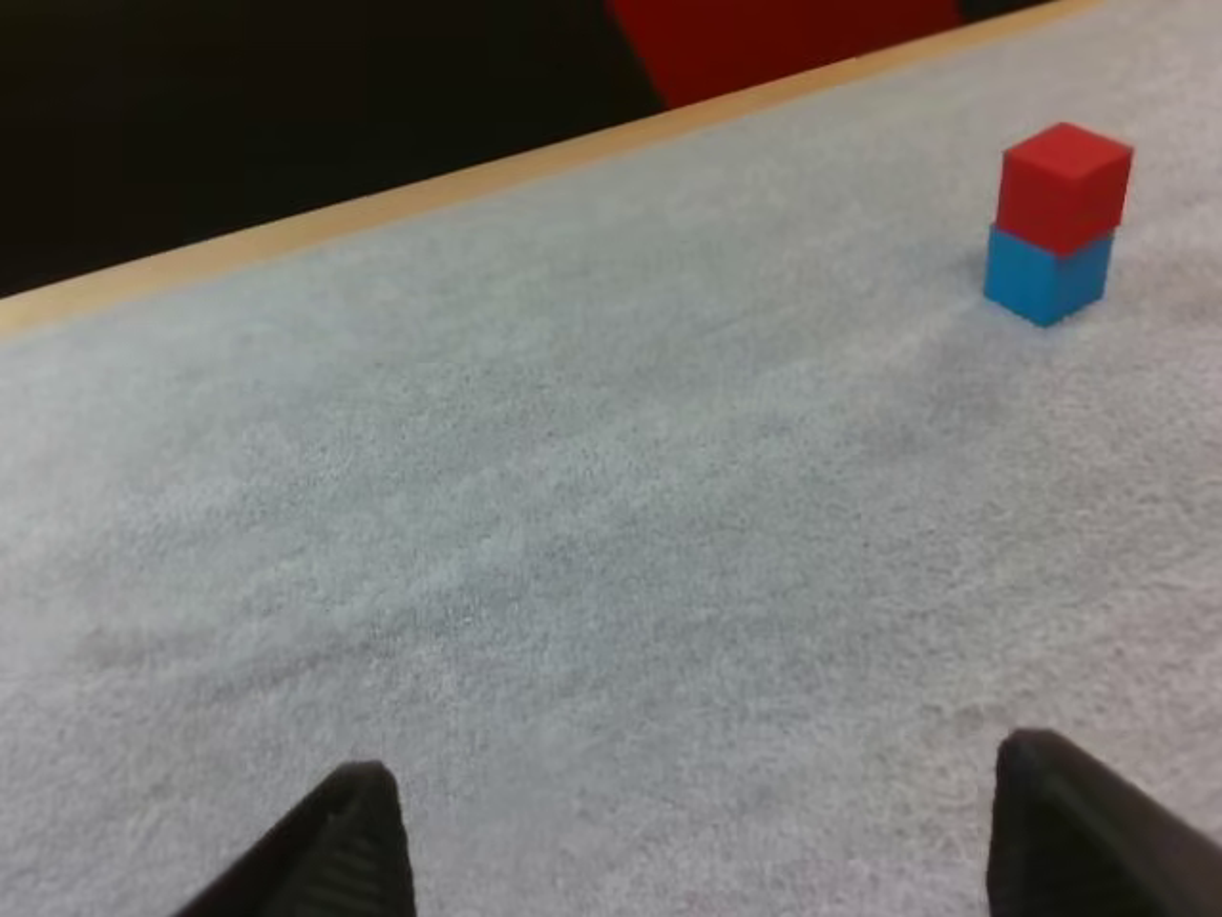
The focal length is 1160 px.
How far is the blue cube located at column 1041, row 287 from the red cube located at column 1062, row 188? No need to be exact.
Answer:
About 5 centimetres
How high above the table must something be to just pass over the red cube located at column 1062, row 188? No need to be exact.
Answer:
About 8 centimetres
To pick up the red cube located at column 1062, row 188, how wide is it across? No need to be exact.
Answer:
About 5 centimetres
